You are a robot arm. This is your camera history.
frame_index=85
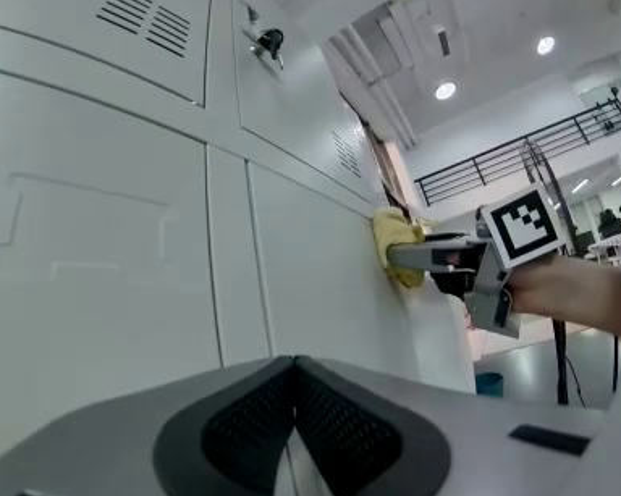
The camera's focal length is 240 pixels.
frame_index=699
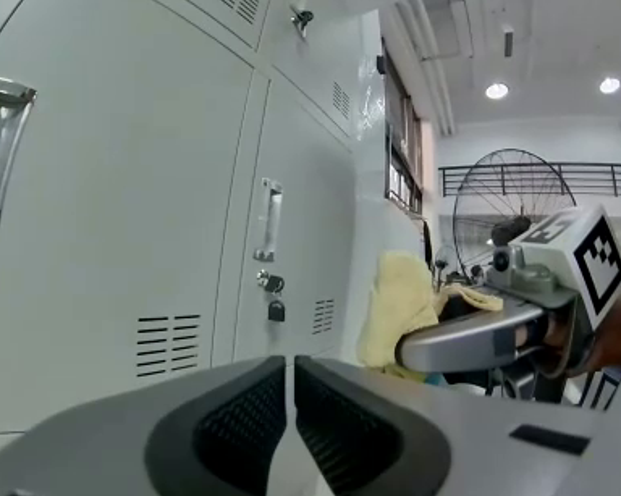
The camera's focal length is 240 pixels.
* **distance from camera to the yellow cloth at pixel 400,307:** 6 in
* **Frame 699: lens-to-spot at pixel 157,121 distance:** 7 in
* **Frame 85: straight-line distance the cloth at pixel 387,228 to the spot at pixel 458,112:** 240 in
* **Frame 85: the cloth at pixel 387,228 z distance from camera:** 13 in
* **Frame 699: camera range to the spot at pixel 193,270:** 9 in
